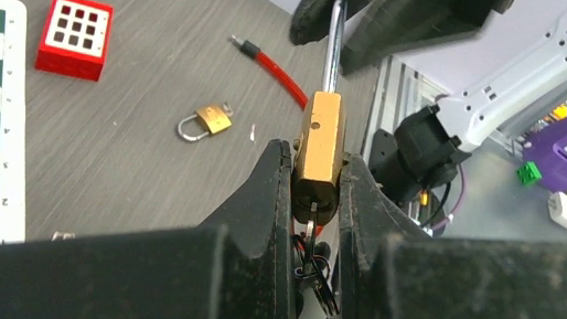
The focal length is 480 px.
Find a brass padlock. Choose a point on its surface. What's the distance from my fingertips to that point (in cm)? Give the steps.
Where the fingertips would meet: at (321, 160), depth ≈ 14.9 cm
Brass padlock: at (213, 116), depth ≈ 58.0 cm
Forward = object depth - fingertip depth = 58.0 - 14.9 = 43.1 cm
Right of the fingertips ≈ -14.1 cm
Down from the fingertips ≈ 0.0 cm
Total distance = √(forward² + right² + down²) = √(43.1² + (-14.1)² + 0.0²) = 45.3 cm
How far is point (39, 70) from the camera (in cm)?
51.0
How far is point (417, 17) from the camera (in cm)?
16.6
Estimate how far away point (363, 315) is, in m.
0.053
